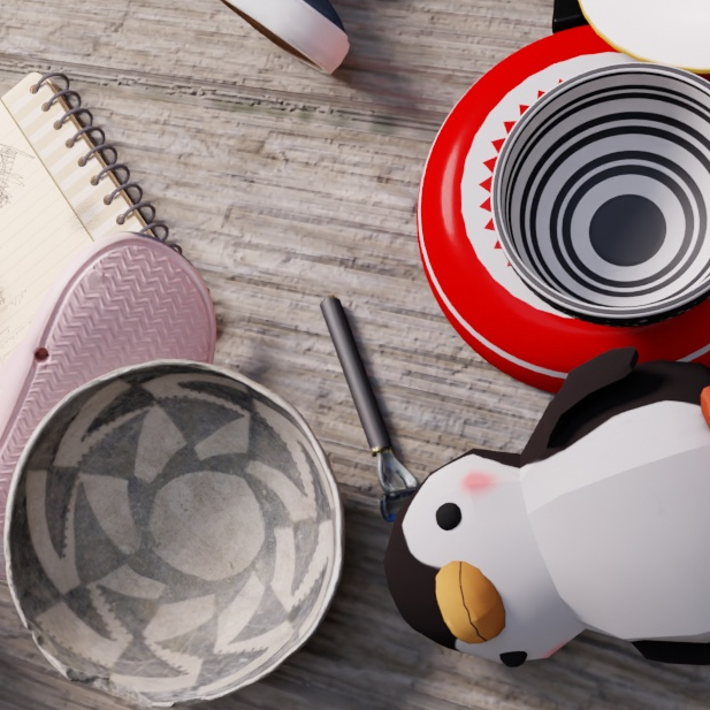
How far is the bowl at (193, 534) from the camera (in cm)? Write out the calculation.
Edges: (169, 360), (169, 707)
Physical size ≈ 18.8 cm
Size in the image = 707 - 360 = 347 px
Focal length ≈ 1060 px
Distance from the camera = focal length * physical size / size in the image = 1060 * 18.8 / 347 = 57.4 cm
